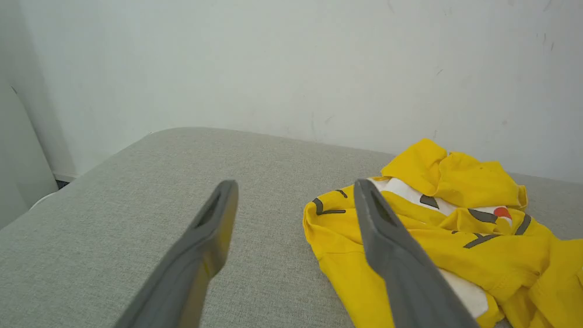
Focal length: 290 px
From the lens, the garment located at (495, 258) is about 21.3 cm away.
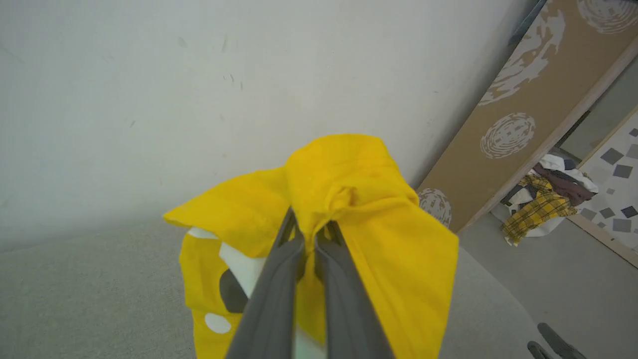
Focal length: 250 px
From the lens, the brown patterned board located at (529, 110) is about 62.8 cm away.
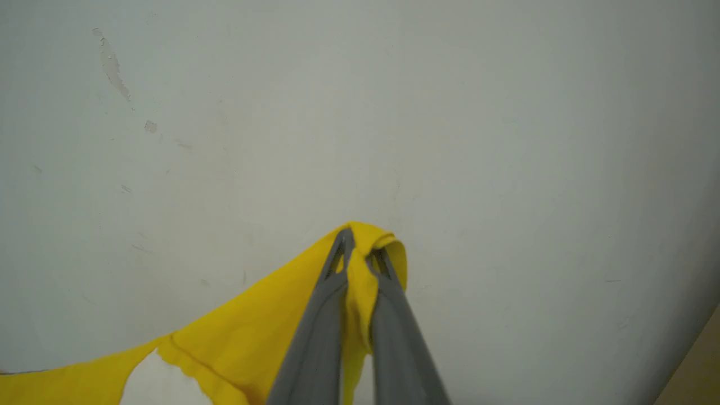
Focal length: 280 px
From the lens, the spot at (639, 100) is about 40.4 cm away.
